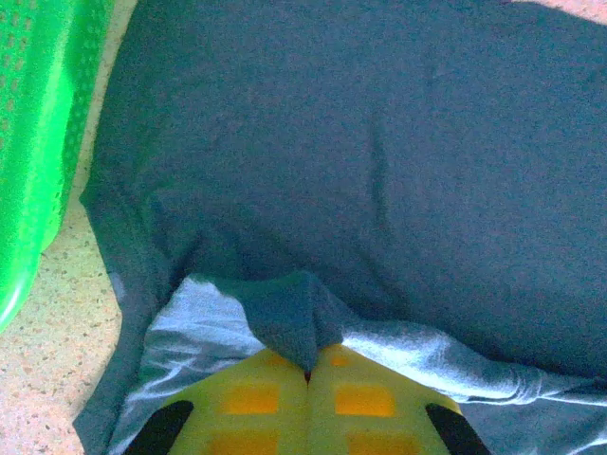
Is the spot at pixel (391, 229) less than 8 inches out from the lens? (yes/no)
=> no
camera distance: the spot at pixel (120, 144) less than the spot at pixel (604, 300)? (yes/no)
=> yes
Say which is more distant from the camera: the spot at pixel (19, 138) or the spot at pixel (108, 228).
=> Of the pair the spot at pixel (19, 138) and the spot at pixel (108, 228), the one farther out is the spot at pixel (108, 228).
What's the z-distance of the spot at pixel (522, 392) from the camera?
=> From the viewpoint of this photo, the spot at pixel (522, 392) is 9.7 inches away.
Estimate the camera's range to the spot at pixel (285, 216).
=> The spot at pixel (285, 216) has a depth from the camera of 9.3 inches.
How far does the spot at pixel (120, 144) sit from the spot at pixel (19, 138)?
=> The vector from the spot at pixel (19, 138) to the spot at pixel (120, 144) has a length of 3.4 inches.
How far is the spot at pixel (108, 228) from the spot at pixel (604, 300)?
=> The actual distance between the spot at pixel (108, 228) and the spot at pixel (604, 300) is close to 13.6 inches.
